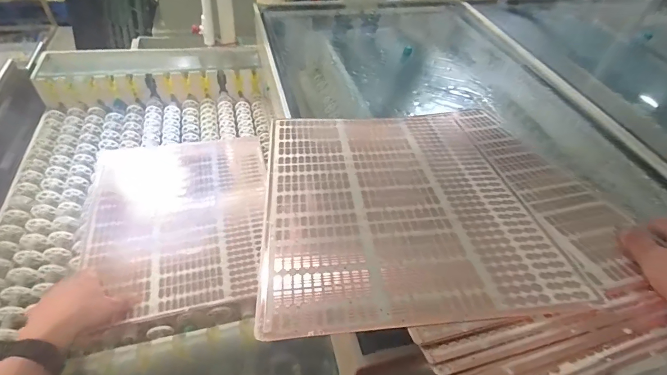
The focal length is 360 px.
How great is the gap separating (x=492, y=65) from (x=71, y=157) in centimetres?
97.8

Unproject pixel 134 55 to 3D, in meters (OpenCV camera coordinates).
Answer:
(-0.540, -0.359, 0.964)

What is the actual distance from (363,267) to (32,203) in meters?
0.676

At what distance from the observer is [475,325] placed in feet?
1.104

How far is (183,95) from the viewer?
955mm

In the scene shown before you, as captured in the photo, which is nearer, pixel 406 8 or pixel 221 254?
pixel 221 254

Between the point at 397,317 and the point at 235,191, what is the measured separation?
1.578 feet

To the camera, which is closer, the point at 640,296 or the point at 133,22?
the point at 640,296

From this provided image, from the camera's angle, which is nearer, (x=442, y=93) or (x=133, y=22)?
(x=442, y=93)

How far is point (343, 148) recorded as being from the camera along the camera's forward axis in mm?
564

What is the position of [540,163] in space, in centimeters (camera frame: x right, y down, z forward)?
(32.0, -3.7, 55.2)

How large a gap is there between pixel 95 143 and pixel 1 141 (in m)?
0.190

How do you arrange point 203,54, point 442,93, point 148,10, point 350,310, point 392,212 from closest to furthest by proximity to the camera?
point 350,310
point 392,212
point 442,93
point 203,54
point 148,10

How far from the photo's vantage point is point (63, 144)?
79.1 centimetres

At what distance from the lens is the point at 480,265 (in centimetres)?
39.0

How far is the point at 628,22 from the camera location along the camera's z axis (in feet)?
4.275

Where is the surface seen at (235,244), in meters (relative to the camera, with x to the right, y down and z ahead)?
(-0.177, 0.104, 0.649)

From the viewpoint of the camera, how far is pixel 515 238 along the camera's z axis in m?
0.420

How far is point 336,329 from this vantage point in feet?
1.096

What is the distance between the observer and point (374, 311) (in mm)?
348

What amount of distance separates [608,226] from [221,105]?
84.7cm

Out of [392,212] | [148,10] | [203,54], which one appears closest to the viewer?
[392,212]

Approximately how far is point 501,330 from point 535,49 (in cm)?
85.9
